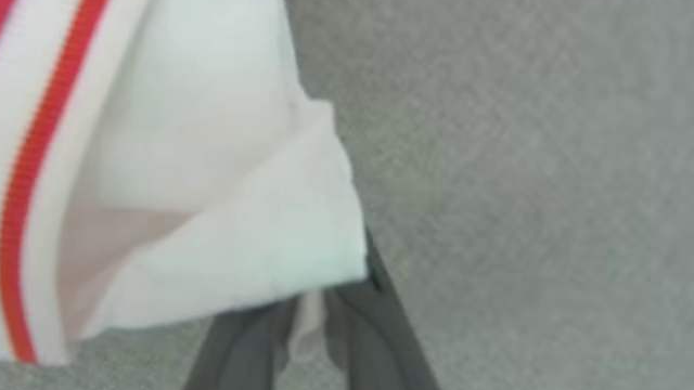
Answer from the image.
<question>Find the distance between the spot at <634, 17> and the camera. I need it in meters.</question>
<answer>0.208 meters</answer>
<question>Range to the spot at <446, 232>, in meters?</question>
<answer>0.190 meters</answer>
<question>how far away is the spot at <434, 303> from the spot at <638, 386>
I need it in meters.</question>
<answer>0.117 meters</answer>
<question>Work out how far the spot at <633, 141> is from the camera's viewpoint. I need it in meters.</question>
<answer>0.216 meters</answer>
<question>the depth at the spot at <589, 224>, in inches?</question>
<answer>8.5 inches</answer>
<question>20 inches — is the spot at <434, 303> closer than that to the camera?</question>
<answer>yep</answer>
